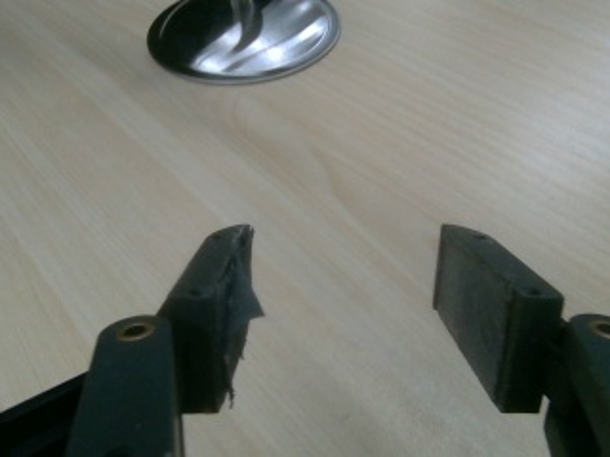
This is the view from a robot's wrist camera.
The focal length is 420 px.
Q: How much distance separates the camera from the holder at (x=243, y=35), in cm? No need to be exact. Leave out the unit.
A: 31
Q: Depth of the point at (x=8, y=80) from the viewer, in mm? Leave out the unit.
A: 303
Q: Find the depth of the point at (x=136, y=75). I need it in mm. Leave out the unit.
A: 310
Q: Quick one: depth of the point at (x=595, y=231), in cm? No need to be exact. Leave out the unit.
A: 21
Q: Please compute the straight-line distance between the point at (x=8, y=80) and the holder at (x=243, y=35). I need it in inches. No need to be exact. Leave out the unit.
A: 7
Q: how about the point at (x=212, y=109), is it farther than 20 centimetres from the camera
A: yes
